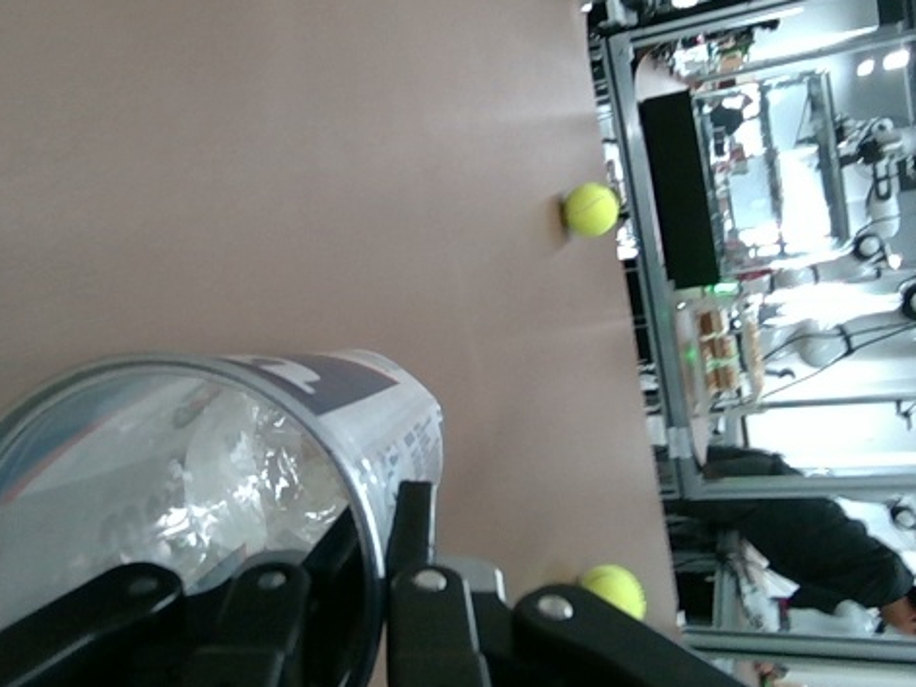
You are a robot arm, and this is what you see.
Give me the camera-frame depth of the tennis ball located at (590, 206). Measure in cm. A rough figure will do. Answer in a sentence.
The distance between the lens and the tennis ball located at (590, 206) is 95 cm.
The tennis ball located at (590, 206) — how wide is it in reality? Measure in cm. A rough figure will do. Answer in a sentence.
In reality, the tennis ball located at (590, 206) is 7 cm wide.
